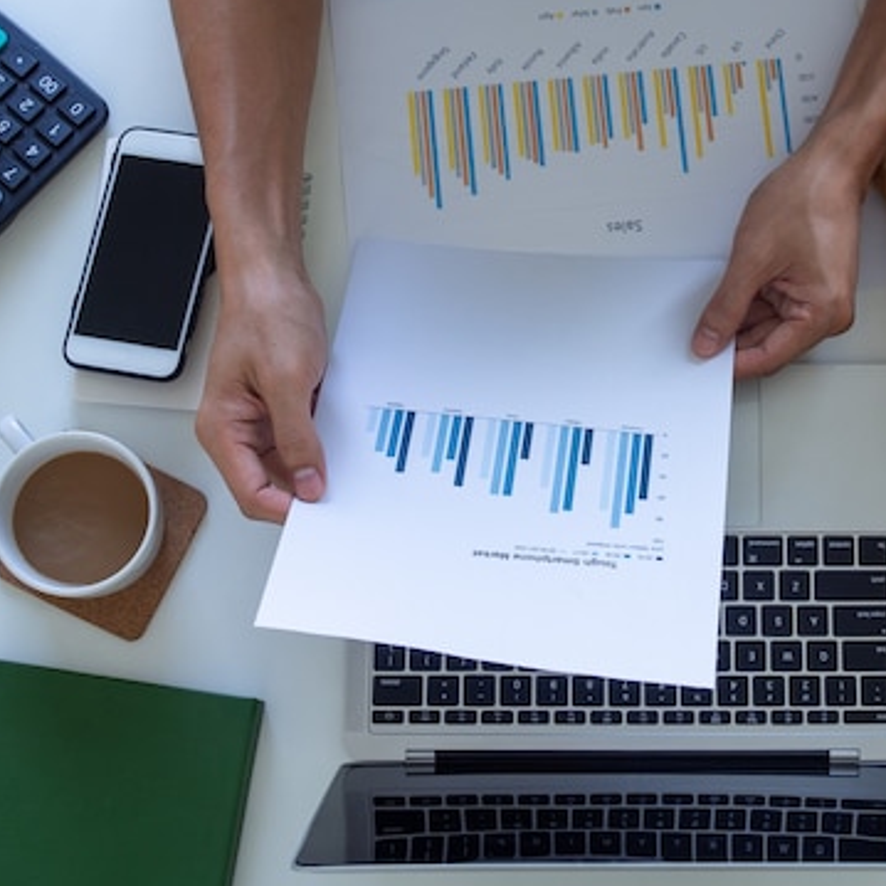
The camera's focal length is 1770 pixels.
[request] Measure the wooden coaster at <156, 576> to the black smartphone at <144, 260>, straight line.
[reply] Roughly 17.1 centimetres.
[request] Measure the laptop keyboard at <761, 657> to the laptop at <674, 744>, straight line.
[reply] Roughly 6.3 centimetres.
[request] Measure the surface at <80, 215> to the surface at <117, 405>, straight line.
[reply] Roughly 11.1 centimetres.
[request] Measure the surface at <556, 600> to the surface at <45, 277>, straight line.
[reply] Roughly 34.6 centimetres.
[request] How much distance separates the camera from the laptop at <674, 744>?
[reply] Roughly 91.7 centimetres.
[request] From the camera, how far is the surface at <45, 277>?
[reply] Roughly 97.4 centimetres.
